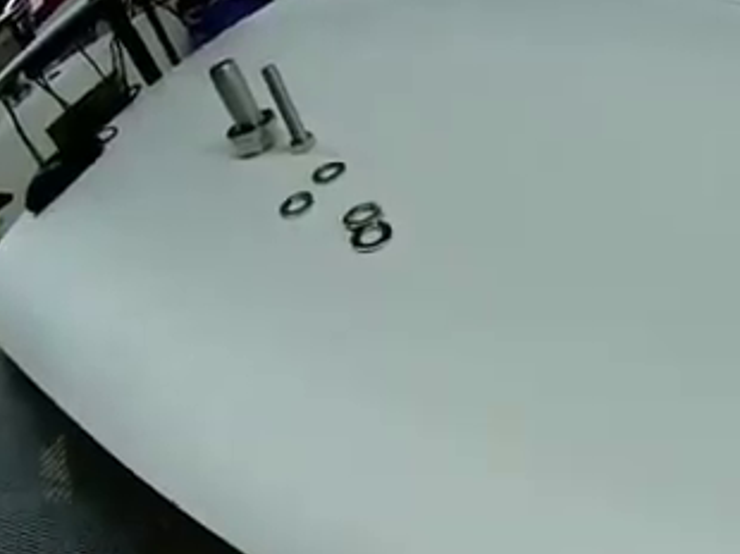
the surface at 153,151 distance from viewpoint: 43 cm.
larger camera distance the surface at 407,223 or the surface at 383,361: The surface at 407,223.
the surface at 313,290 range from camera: 22 cm.
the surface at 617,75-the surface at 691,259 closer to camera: The surface at 691,259.
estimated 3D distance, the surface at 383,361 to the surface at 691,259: 13 cm.
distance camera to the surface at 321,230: 24 cm.
